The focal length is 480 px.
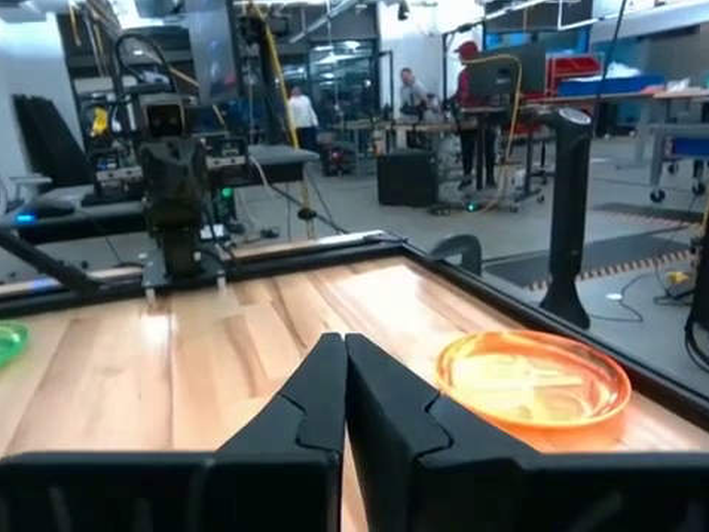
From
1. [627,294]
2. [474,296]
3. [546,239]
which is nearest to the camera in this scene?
[474,296]

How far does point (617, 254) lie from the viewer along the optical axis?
10.816 ft

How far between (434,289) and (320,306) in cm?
16.3

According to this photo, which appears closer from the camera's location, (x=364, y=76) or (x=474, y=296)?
(x=474, y=296)

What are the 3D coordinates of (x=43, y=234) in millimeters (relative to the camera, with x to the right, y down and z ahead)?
(-692, -71, 1000)

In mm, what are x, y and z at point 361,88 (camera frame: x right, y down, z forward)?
(74, -2075, 5649)

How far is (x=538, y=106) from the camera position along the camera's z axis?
470.7cm

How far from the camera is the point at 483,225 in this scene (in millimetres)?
4133

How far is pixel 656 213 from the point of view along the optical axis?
164.90 inches

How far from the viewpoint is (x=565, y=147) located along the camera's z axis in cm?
216.5

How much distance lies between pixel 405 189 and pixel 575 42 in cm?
274.6

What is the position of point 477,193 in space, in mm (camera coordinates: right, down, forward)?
(1194, -707, 4858)

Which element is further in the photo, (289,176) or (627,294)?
(627,294)

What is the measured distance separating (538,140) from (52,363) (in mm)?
5235

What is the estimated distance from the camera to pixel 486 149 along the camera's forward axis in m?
4.833

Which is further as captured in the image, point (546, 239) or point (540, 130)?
point (540, 130)

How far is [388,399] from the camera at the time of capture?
75mm

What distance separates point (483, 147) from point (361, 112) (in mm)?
1630

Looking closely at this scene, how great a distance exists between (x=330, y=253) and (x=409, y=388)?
0.732m

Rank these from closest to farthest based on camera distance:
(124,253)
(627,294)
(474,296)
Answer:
1. (474,296)
2. (124,253)
3. (627,294)

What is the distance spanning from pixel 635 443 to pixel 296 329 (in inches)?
13.56

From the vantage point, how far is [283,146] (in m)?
1.413

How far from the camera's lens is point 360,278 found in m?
0.735
